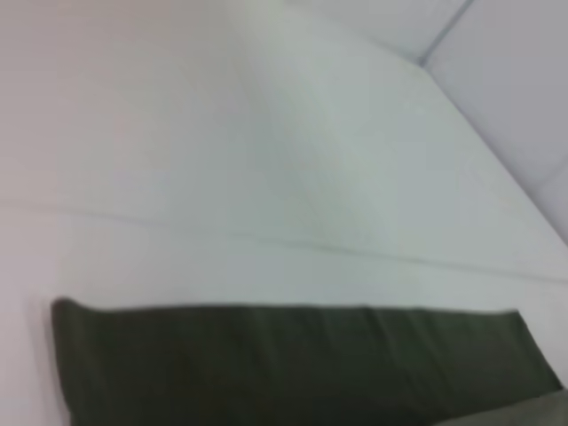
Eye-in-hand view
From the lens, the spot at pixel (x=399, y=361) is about four hundred forty-nine millimetres away.
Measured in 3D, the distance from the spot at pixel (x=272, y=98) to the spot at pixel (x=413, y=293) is two hundred ninety-one millimetres.
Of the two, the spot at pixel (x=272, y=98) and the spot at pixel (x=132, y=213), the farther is the spot at pixel (x=272, y=98).
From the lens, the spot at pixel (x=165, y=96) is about five hundred twenty-eight millimetres away.
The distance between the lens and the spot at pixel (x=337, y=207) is five hundred sixty-nine millimetres.
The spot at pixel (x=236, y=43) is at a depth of seven hundred nineteen millimetres.
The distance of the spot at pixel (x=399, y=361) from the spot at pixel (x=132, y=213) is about two hundred forty-six millimetres.
